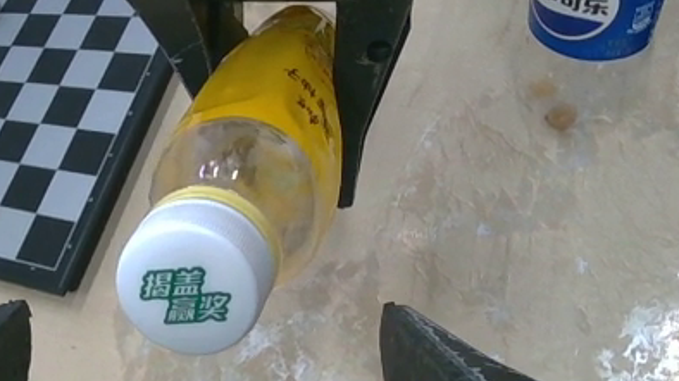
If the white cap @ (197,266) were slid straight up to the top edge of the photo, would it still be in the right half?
No

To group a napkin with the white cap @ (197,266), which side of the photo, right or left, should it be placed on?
Left

